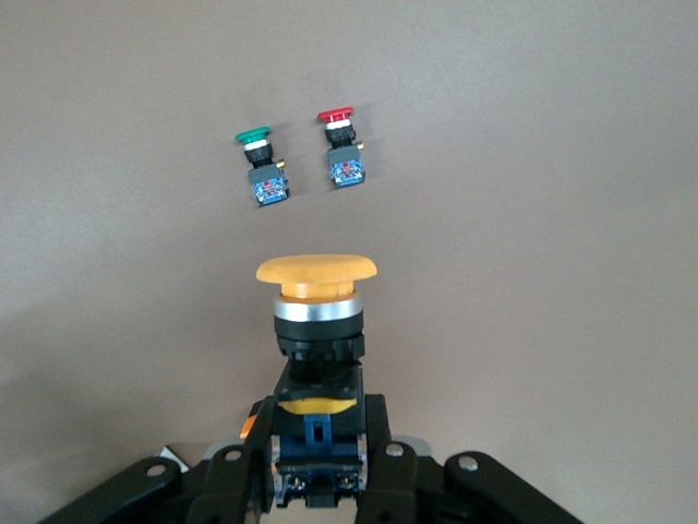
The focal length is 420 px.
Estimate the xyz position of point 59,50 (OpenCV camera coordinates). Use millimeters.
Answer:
(-306, -223, 438)

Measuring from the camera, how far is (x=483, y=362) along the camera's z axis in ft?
1.734

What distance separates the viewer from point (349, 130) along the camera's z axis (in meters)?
0.432

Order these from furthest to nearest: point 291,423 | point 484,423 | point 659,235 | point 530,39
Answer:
point 484,423
point 659,235
point 530,39
point 291,423

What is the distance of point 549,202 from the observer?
47.0 cm

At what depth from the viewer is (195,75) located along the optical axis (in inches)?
17.38

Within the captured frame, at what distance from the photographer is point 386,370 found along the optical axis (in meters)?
0.535

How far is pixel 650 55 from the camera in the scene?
42.4 cm

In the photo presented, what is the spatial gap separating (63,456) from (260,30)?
61.7 cm

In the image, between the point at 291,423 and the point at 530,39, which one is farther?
the point at 530,39

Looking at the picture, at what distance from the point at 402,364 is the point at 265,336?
0.176 metres

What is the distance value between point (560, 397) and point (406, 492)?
529 millimetres

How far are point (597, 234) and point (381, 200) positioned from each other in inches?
9.84

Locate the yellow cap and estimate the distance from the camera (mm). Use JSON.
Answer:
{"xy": [316, 274], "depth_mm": 132}

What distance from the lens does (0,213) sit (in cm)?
48.9

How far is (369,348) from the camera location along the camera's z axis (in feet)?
1.730

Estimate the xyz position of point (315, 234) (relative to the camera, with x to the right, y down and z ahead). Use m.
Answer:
(-0.041, -0.034, 0.487)

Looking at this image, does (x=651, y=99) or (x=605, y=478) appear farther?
(x=605, y=478)
